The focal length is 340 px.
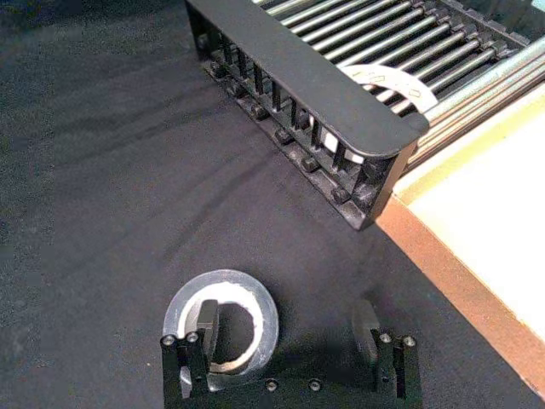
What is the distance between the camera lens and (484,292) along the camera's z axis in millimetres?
166

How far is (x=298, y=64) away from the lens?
17.4cm

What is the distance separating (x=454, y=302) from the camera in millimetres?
192

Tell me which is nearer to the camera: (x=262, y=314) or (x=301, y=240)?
(x=262, y=314)

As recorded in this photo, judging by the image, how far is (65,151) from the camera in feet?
0.876

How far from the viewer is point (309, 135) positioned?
23.4 centimetres

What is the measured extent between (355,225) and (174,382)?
138 mm

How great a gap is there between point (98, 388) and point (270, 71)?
0.632ft

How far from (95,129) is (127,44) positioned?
11.5cm

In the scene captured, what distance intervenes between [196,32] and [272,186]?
159 mm

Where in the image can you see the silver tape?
(220, 319)

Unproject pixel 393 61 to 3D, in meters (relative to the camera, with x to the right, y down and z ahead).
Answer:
(0.105, -0.131, 0.295)

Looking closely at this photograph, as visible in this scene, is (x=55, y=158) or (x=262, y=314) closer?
(x=262, y=314)

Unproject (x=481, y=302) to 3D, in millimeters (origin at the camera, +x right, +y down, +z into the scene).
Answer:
(107, 48, 172)

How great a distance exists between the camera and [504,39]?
0.959 ft

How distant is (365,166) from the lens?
17.5 cm

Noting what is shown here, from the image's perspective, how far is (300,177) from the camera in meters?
0.245

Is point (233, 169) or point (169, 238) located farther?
point (233, 169)
